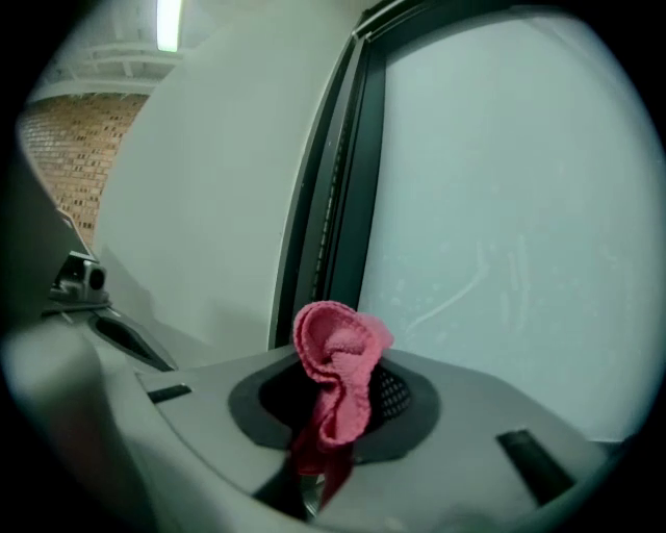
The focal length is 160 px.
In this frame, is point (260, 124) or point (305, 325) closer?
point (305, 325)

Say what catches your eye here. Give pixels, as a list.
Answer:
- frost-pale glass (520, 229)
- cloth (338, 370)

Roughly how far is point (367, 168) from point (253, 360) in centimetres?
25.9

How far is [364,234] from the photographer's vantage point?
0.223m

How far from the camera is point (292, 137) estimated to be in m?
0.229

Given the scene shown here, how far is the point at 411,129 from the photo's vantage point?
0.183 metres

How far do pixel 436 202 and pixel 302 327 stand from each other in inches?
7.31

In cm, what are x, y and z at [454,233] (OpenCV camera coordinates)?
(12.4, -3.1, 13.8)

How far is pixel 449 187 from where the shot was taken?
0.144m

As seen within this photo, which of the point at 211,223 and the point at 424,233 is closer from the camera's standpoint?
the point at 424,233

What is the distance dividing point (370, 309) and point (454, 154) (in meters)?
0.224

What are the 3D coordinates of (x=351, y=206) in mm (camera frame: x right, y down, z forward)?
(23, -76, 200)

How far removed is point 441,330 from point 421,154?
8.60 inches

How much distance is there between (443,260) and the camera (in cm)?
14.4

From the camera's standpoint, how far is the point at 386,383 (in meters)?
0.068

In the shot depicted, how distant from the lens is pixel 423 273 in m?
0.160

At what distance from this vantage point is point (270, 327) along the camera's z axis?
238 mm
